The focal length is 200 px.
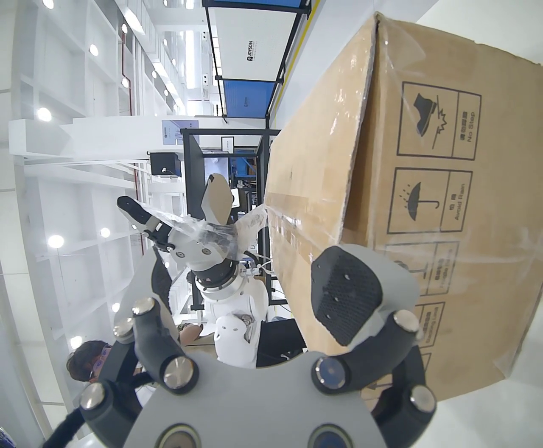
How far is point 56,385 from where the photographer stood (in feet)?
8.14

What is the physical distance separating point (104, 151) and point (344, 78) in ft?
13.60

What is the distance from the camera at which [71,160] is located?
9.920 feet

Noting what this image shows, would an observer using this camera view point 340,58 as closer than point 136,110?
Yes

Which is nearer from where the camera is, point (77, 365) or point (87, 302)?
point (77, 365)

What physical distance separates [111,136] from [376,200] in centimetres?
417.5

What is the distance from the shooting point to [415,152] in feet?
0.31

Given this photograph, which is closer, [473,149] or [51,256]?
[473,149]

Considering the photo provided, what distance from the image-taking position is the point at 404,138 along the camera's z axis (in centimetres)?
9.3

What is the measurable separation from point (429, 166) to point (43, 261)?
13.973ft

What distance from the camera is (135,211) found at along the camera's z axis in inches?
9.66

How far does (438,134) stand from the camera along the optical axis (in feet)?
0.31

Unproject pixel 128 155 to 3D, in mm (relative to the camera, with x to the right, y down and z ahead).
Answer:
(-2222, -1095, 3210)

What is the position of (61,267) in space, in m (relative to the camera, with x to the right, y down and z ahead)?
(-3.187, 0.690, 3.025)

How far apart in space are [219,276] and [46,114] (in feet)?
14.00

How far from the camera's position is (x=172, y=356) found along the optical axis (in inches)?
2.40

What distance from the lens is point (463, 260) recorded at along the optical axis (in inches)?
4.42
